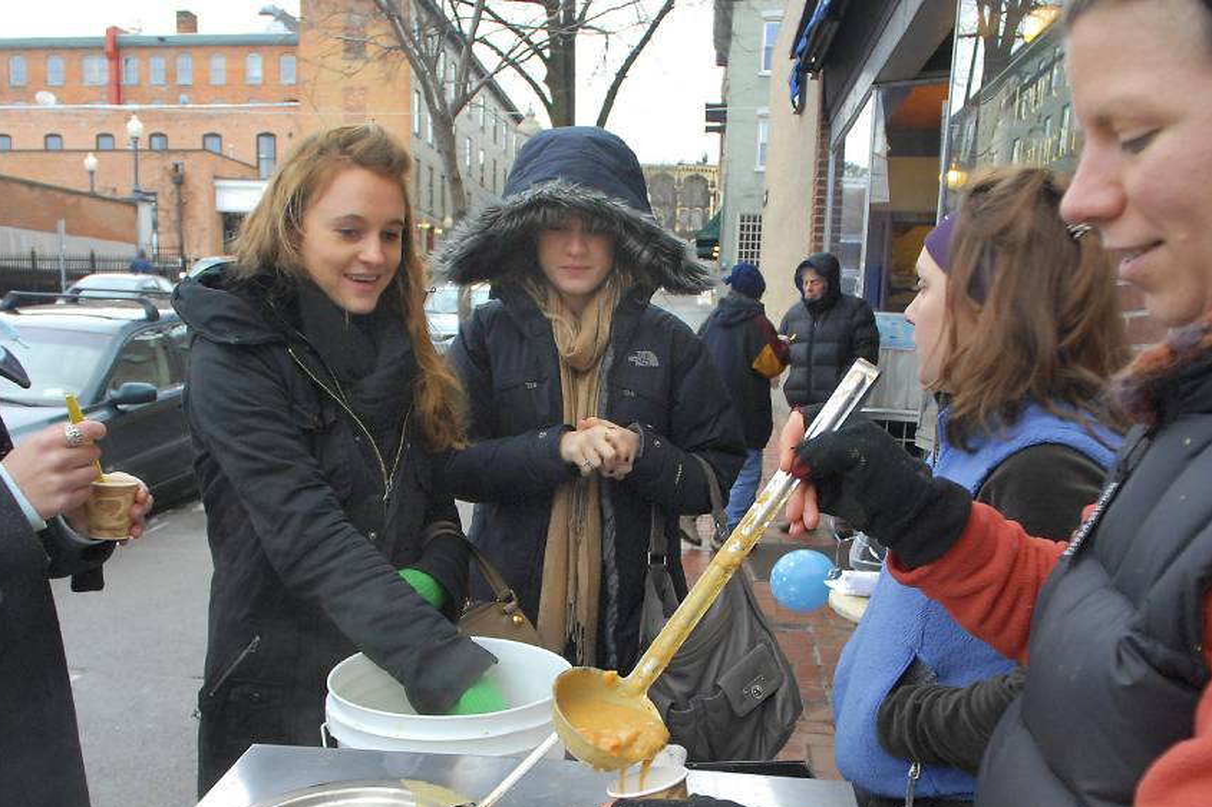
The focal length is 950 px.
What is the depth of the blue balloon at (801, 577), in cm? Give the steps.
Edges: (769, 574), (833, 574)
Real span ~ 13.7 cm
Apparent span = 833 - 769 = 64 px
Depth = focal length * real span / apparent span = 950 * 13.7 / 64 = 203.4 cm
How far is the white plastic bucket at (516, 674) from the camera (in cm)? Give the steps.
Edges: (326, 690), (552, 700)
Real span ~ 33.1 cm
Apparent span = sqrt((552 - 326)**2 + (700 - 690)**2) = 226 px
Depth = focal length * real span / apparent span = 950 * 33.1 / 226 = 139.1 cm
